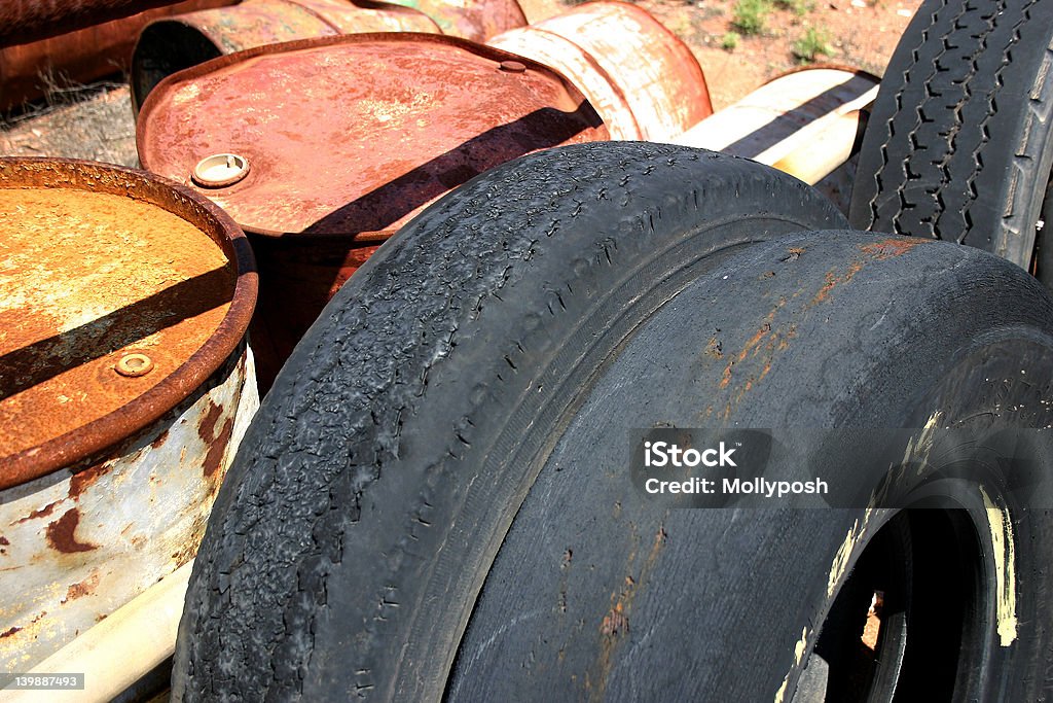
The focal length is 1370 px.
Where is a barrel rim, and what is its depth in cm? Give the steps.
Position in the image: (319, 44)
Opposite edges: (136, 120), (566, 76)
Span in the image = √((566 − 136)² + (120 − 76)²) = 432 px
Real span ≈ 56.2 cm
Depth = focal length × real span / span in the image = 1370 × 56.2 / 432 = 178.2 cm
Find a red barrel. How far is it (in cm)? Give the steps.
Position in the image: (346, 147)
Opposite edges: (146, 167), (570, 84)
Span in the image = √((570 − 146)² + (167 − 84)²) = 432 px
Real span ≈ 51.9 cm
Depth = focal length × real span / span in the image = 1370 × 51.9 / 432 = 164.6 cm
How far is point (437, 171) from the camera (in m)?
1.55
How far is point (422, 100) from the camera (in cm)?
170.1
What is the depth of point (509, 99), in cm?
171.0
